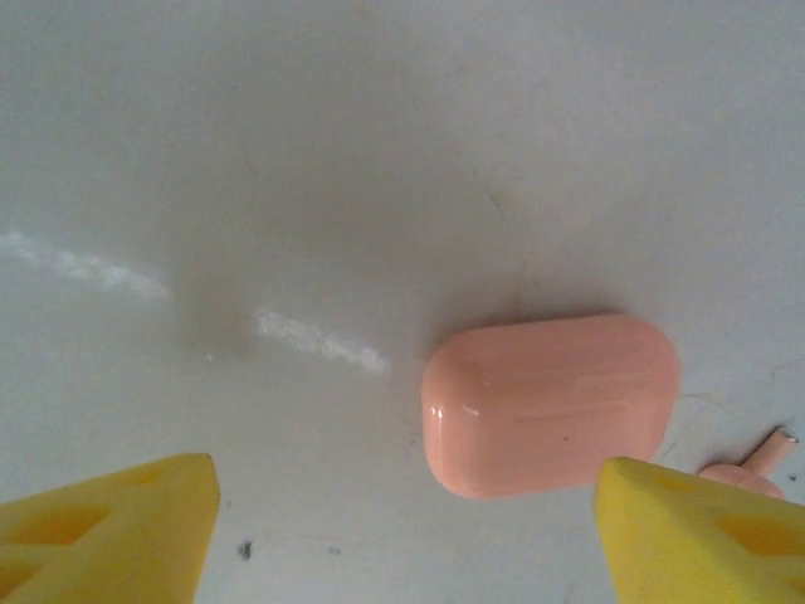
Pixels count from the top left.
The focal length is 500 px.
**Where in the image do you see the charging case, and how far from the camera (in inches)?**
<550, 403>, 4.3 inches

